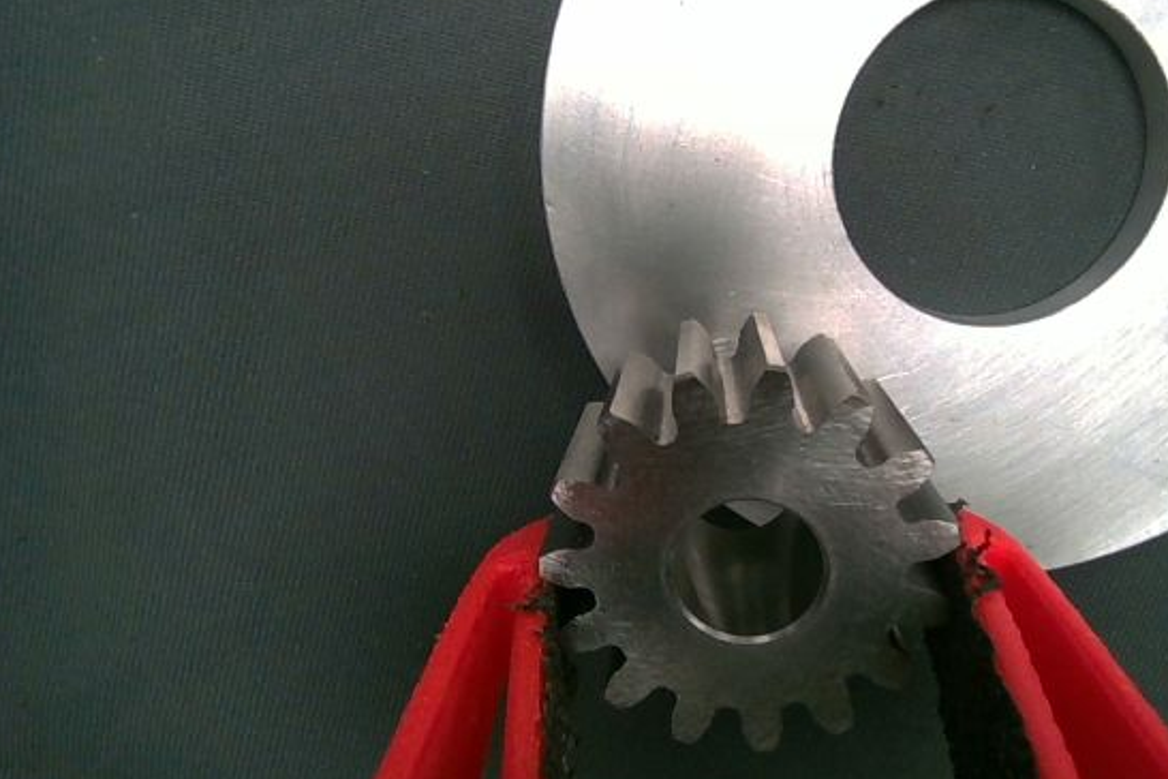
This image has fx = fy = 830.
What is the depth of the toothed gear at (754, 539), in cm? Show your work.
Real span ≈ 3.9 cm
Opposite edges: (570, 449), (920, 620)
Apparent span = √((920 - 570)² + (620 - 449)²) = 390 px
Depth = focal length × real span / apparent span = 830 × 3.9 / 390 = 8.3 cm
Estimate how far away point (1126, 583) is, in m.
0.14
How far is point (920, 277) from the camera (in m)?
0.13
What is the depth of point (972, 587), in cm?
7.7
